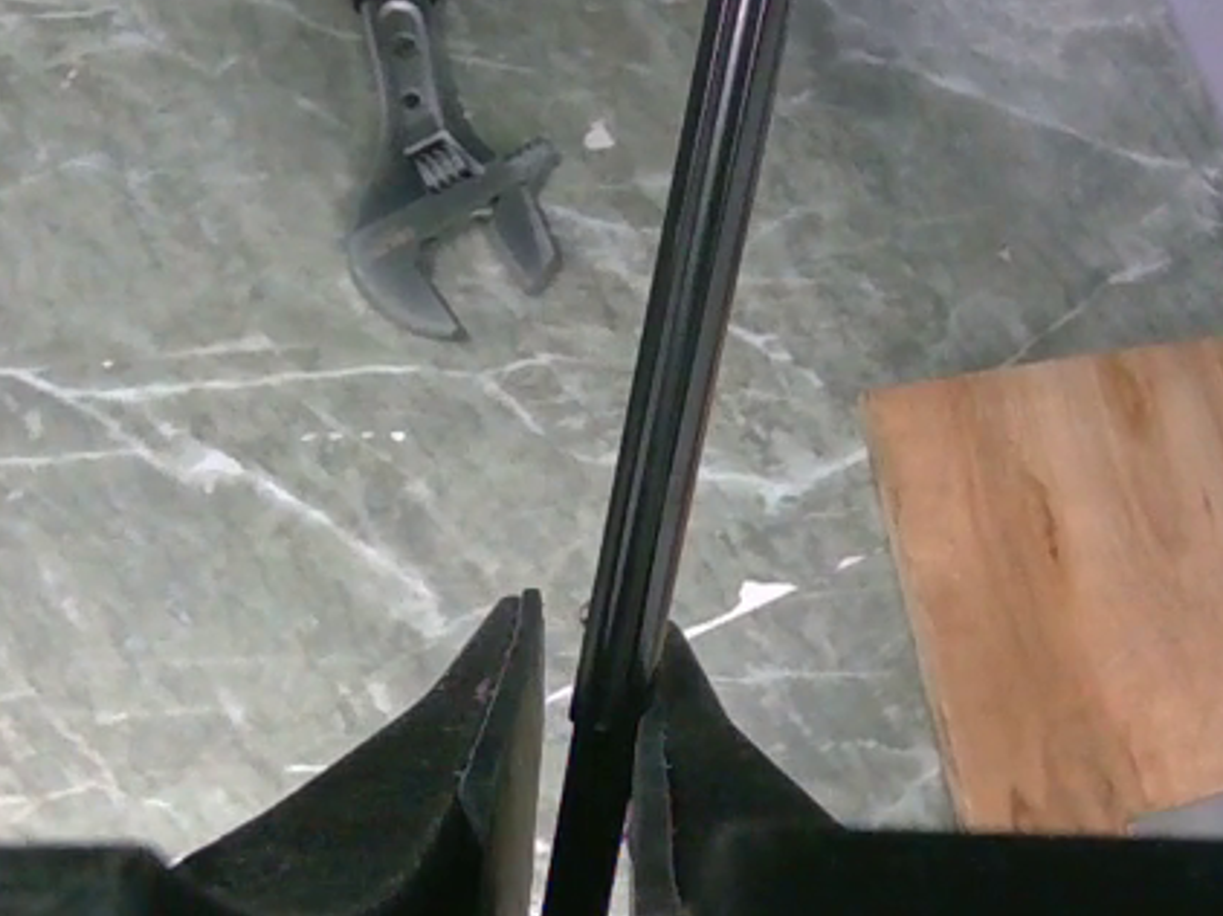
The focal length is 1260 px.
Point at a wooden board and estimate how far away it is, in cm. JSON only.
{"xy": [1151, 575], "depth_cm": 47.7}
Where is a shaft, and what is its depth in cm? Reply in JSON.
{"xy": [717, 169], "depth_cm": 10.0}
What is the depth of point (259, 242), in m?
0.426
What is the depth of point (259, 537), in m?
0.407
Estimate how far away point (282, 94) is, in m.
0.438
